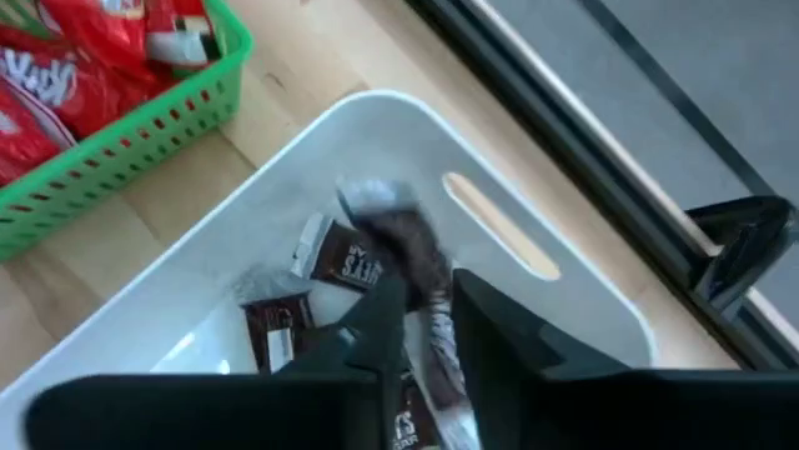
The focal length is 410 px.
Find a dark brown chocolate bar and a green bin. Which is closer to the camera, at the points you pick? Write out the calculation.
Dark brown chocolate bar: pixel (279, 316), depth ~ 17.9 cm
Green bin: pixel (48, 198), depth ~ 15.0 cm
Depths: 15.0 < 17.9
Closer to the camera: green bin
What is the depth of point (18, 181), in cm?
13.1
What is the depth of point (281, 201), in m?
0.154
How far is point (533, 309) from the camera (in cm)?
17.1
